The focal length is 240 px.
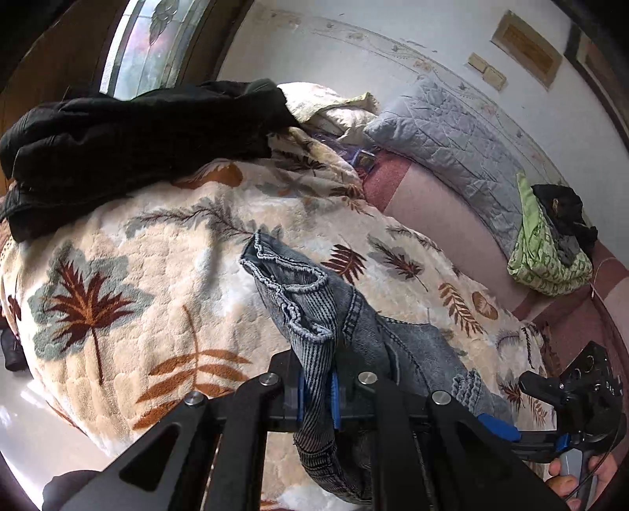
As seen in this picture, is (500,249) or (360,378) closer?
(360,378)

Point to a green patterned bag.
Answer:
(547, 251)

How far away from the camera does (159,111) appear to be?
0.756ft

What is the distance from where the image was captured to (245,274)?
257 mm

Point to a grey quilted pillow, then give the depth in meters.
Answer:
[452, 137], 0.546 meters

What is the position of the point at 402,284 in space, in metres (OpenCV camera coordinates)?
(0.157, 0.026, 0.403)

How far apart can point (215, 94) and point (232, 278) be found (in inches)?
12.35

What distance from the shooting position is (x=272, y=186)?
0.420m

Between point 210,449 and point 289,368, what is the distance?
0.150 feet

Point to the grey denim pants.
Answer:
(315, 311)

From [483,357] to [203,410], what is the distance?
0.471 meters

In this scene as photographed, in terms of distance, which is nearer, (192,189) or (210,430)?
(210,430)

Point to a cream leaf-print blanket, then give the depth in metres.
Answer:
(165, 275), 0.205 metres

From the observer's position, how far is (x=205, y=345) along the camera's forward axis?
180 millimetres

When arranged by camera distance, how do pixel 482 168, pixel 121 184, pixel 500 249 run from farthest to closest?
pixel 500 249, pixel 482 168, pixel 121 184

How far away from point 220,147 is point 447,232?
2.108 feet

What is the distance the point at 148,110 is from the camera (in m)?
0.217

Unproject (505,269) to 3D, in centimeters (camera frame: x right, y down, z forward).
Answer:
(63.2, -0.1, 60.9)

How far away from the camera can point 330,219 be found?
45.0 centimetres

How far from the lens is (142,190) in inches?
10.37

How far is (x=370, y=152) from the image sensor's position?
64.5 cm
